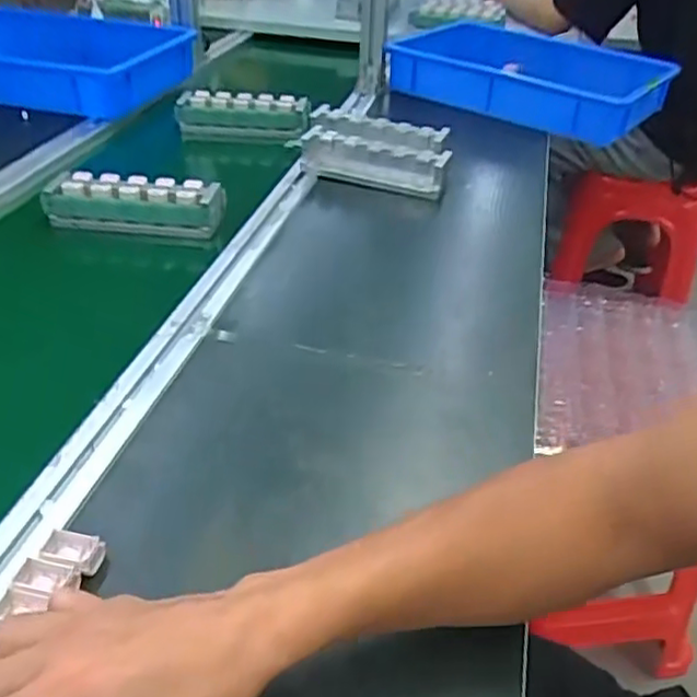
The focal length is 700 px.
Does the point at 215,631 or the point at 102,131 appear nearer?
the point at 215,631

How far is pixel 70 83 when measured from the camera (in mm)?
1071

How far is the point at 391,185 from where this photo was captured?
35.51 inches

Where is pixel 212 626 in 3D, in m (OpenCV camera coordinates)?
(-0.063, 0.130, 0.328)

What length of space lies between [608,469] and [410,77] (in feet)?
3.083

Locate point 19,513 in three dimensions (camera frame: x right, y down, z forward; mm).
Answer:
(-215, 108, 465)

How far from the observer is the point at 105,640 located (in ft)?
1.048

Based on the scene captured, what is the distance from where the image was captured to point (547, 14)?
5.366ft

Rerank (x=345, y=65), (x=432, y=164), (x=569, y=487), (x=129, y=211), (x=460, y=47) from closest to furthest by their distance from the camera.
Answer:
(x=569, y=487), (x=129, y=211), (x=432, y=164), (x=460, y=47), (x=345, y=65)

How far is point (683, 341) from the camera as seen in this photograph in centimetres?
103.1

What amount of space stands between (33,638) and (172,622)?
0.067 metres

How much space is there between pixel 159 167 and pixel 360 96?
14.11 inches

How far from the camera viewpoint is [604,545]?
0.358 metres

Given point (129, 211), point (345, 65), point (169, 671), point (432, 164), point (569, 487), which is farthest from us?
point (345, 65)

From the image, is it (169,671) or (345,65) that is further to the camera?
(345,65)

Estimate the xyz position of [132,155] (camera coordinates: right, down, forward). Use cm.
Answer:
(-33.1, -29.6, 109.3)

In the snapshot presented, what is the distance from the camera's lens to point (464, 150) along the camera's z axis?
967 millimetres

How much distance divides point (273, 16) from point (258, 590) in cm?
157.3

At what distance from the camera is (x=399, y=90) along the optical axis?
1.170 metres

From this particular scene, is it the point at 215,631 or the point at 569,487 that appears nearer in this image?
the point at 215,631

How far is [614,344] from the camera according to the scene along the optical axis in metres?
1.037

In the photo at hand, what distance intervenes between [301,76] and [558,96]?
2.429 ft

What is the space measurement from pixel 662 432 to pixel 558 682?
0.249 meters
